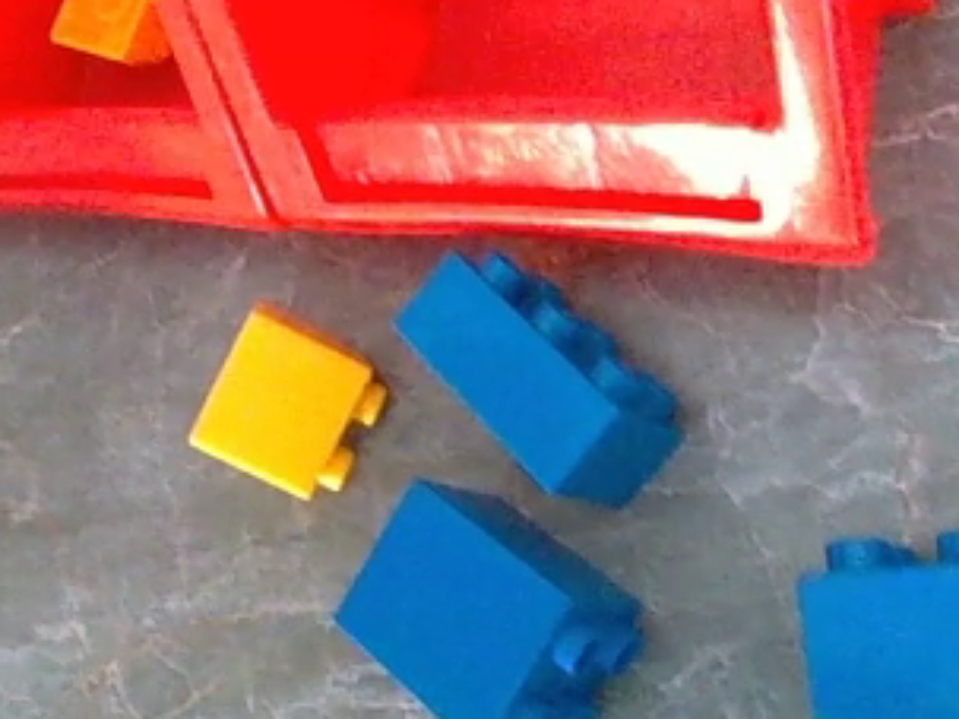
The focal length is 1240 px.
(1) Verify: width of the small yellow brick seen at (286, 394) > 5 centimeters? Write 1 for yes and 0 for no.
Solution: 0
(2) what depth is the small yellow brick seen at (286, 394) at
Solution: 0.264 meters
